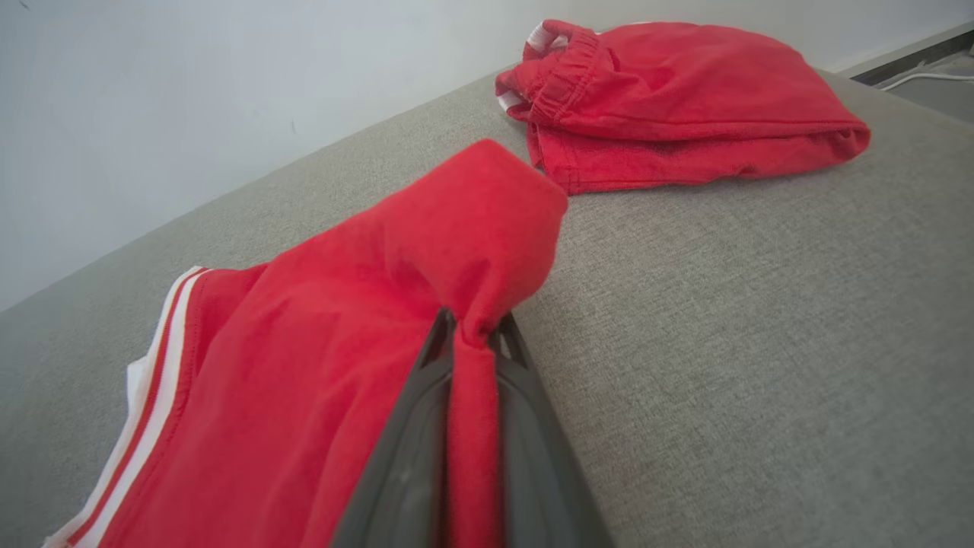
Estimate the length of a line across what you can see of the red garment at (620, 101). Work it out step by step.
Physical size: about 17.1 cm
Opposite edges: (506, 111), (827, 85)
Size in the image = sqrt((827 - 506)^2 + (111 - 85)^2) = 322 px
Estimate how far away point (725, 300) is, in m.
0.141
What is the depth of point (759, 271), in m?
0.145
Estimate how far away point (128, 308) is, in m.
0.244
